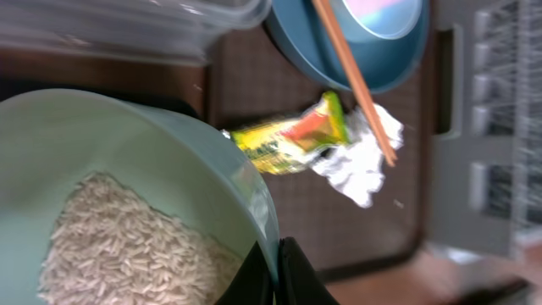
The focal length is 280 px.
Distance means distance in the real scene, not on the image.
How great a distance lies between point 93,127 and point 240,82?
161 millimetres

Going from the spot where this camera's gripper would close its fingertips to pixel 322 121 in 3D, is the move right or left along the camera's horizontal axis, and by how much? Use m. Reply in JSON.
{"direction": "right", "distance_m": 0.051}

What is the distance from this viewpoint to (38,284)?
4.35 inches

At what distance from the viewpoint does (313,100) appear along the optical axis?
11.38 inches

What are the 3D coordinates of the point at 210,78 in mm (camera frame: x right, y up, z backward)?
(-54, 65, -238)

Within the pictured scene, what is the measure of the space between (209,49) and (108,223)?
17.0 centimetres

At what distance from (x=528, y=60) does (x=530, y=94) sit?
0.038 meters

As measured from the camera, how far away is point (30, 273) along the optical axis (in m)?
0.109

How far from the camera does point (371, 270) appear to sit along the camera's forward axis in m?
0.329

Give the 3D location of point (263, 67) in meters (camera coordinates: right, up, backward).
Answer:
(-0.009, 0.082, -0.262)

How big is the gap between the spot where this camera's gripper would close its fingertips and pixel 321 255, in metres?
0.223

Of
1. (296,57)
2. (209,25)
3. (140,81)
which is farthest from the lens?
(296,57)

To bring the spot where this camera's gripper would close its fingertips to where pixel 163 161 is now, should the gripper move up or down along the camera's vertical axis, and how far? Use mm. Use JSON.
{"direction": "up", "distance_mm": 30}

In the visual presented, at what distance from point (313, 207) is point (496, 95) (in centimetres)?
25.7

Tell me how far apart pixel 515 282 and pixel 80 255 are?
27.13 inches

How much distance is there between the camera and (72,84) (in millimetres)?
193

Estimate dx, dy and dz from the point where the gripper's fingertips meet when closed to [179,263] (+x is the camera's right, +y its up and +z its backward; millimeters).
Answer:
(-38, -12, -18)

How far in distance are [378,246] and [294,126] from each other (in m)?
0.192

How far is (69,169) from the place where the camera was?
0.368ft

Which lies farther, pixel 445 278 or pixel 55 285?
pixel 445 278

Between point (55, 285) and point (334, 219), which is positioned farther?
point (334, 219)

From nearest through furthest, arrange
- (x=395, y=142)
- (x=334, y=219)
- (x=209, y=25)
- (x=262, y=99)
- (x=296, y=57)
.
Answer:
(x=209, y=25), (x=296, y=57), (x=262, y=99), (x=334, y=219), (x=395, y=142)

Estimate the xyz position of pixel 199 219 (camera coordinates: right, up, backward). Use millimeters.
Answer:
(-31, -28, -116)

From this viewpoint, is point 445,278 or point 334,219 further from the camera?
point 445,278

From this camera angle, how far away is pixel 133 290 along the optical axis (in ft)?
0.365

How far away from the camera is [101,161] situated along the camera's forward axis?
115 mm

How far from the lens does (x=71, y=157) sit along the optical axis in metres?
0.110
